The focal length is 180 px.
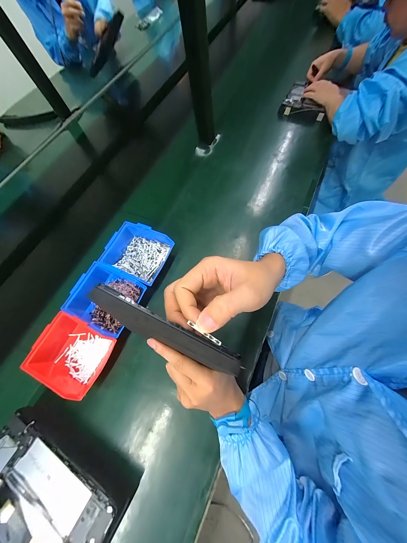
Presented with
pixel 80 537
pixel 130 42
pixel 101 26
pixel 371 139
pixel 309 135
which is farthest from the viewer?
pixel 130 42

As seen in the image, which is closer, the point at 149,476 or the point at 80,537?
the point at 80,537

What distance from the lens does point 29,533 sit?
26.6cm

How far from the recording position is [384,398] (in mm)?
184

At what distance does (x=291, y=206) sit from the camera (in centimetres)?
48.5

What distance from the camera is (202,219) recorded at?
512mm

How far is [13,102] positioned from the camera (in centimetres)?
75.1

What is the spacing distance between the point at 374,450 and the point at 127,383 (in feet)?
1.253

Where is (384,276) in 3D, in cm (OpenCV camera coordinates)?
(23.0, 0.6, 23.3)

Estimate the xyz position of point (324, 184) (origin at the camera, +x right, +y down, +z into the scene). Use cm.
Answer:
(48.4, -34.7, 72.9)

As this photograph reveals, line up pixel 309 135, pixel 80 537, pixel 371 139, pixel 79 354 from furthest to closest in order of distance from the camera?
pixel 309 135 → pixel 371 139 → pixel 79 354 → pixel 80 537

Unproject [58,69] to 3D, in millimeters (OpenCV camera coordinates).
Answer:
(-787, -1100, 994)

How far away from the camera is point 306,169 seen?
0.578m

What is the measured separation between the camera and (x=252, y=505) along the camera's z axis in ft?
0.789

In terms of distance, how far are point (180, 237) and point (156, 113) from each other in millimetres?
848

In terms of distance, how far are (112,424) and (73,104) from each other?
1.671 m

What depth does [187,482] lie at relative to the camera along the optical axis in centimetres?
31.1

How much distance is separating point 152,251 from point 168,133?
0.921 m

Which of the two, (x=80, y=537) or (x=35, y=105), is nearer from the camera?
(x=80, y=537)

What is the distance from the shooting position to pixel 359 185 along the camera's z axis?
2.091ft

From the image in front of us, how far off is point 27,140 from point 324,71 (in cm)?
130.2

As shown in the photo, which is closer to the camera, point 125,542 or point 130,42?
point 125,542

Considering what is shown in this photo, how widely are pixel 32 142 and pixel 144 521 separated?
1.425 meters
